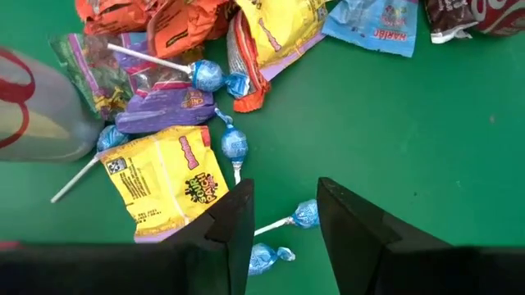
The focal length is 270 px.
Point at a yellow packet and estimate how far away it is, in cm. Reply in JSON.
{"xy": [162, 170], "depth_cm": 18.7}
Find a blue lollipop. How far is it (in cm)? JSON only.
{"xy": [234, 143], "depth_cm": 18.7}
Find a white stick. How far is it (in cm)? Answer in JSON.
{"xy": [184, 69], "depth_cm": 18.4}
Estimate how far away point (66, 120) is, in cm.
16.1
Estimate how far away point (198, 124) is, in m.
0.206
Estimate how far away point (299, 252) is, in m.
0.196
